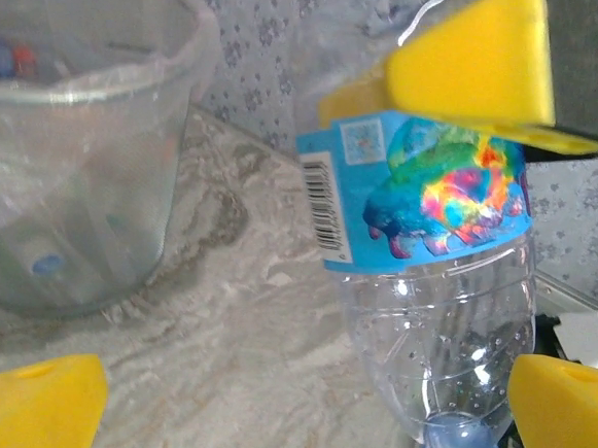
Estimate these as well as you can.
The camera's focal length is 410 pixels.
(1) Range to the spot at 512,98? Report lengths in meters. No need to be exact.
Solution: 0.09
(2) Of the spot at 391,355 and the spot at 28,27, which is a longer way from the camera?
Solution: spot at 28,27
(3) How far is the spot at 434,188 from me, looking through this camera? Report lengths in meters. No need to be exact.
Solution: 0.12
